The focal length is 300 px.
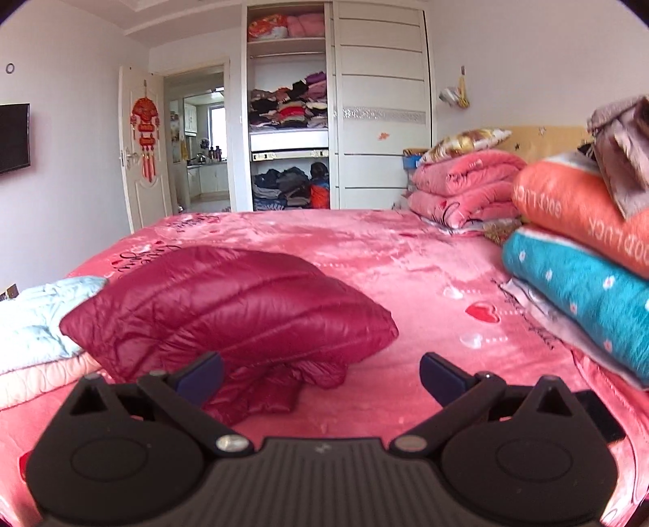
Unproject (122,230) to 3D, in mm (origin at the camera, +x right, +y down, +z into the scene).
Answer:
(-1688, -450, 2110)

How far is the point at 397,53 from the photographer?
1.902m

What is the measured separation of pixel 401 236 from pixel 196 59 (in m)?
2.700

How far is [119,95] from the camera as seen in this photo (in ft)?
5.598

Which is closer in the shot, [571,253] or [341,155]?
[571,253]

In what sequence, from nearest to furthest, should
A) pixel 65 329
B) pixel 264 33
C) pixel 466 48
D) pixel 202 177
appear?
1. pixel 65 329
2. pixel 466 48
3. pixel 264 33
4. pixel 202 177

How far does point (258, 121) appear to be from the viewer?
88.39 inches

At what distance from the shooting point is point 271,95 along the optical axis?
2.252 meters

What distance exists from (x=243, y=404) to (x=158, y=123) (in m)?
3.023

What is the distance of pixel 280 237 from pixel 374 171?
5.157 ft

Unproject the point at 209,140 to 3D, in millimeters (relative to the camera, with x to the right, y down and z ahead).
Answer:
(-2119, -2660, 4871)

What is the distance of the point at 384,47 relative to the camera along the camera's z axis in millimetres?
1883

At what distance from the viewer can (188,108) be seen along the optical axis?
4.216 m

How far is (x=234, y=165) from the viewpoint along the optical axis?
2367 millimetres

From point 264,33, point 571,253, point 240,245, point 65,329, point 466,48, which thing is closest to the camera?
point 65,329

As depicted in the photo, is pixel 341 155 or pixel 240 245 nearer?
pixel 240 245

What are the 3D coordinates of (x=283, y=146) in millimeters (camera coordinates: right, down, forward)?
(-334, -1135, 2303)

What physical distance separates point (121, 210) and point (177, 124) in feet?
9.086

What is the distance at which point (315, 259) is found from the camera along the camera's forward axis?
0.852 metres

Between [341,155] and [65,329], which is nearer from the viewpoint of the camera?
[65,329]

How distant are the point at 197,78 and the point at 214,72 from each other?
269mm

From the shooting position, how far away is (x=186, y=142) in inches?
173.46

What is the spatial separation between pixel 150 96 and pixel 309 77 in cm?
150.9
